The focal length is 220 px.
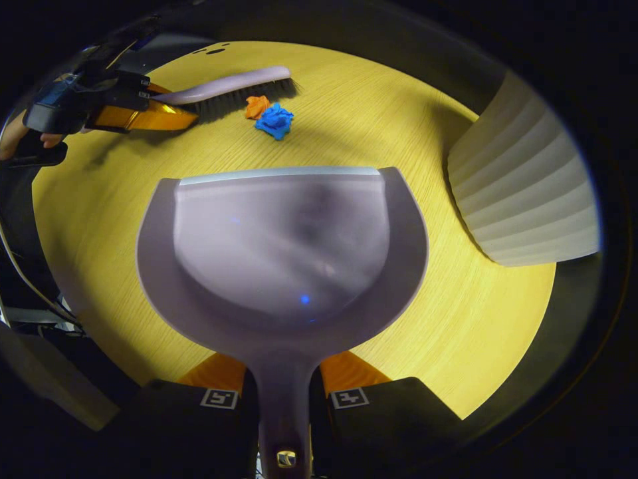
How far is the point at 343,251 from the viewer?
16.8cm

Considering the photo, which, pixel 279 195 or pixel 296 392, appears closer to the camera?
pixel 296 392

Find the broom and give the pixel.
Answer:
[232,83]

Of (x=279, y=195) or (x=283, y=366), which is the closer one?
(x=283, y=366)

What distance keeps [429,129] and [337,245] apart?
0.240m

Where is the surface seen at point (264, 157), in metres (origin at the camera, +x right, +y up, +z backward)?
(-0.051, 0.093, -0.193)

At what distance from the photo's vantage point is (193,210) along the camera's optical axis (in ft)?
0.526

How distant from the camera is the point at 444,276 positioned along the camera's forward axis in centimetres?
18.2

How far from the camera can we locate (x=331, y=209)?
0.174 meters

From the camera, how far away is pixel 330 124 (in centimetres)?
21.0

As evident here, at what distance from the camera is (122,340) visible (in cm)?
13.2

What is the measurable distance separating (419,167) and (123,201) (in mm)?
341

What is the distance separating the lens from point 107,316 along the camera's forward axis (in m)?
0.134

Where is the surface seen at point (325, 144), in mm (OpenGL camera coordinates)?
(11, 113, -203)

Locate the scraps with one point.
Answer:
(267, 114)

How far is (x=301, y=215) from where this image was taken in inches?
6.73

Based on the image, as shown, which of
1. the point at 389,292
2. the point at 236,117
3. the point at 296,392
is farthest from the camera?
the point at 236,117

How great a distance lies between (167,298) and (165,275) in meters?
0.025

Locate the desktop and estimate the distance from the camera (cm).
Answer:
(106, 219), 15.6 cm

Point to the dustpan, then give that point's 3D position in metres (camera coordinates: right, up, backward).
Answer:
[285, 253], at (-0.026, -0.012, -0.164)

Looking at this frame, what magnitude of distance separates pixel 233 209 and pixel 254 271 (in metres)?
0.061
